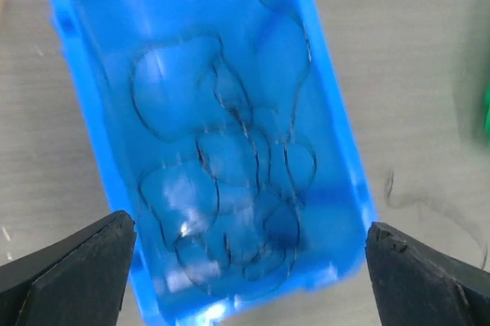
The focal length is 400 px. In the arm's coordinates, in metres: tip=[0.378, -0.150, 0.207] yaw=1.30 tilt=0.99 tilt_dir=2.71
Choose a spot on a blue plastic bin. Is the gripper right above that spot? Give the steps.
Blue plastic bin: pixel (190, 33)
Where the gripper would land: (200, 224)
Error right in the picture ≈ -0.011 m
Error up in the picture ≈ 0.161 m
Picture right, in the arm's axes = (cos(yaw), sin(yaw)) = (cos(1.30), sin(1.30)) = (0.267, 0.964)
Picture up, in the arm's axes = (-sin(yaw), cos(yaw)) = (-0.964, 0.267)
Move = error right × picture right + error up × picture up = -0.011 × (0.267, 0.964) + 0.161 × (-0.964, 0.267) = (-0.158, 0.032) m
New position = tip + move = (0.378, -0.150) + (-0.158, 0.032) = (0.220, -0.118) m
Distance to move = √((-0.158)² + 0.032²) = 0.161 m
Lined up (within 0.02 m)? 0.161 ≥ 0.02, so no
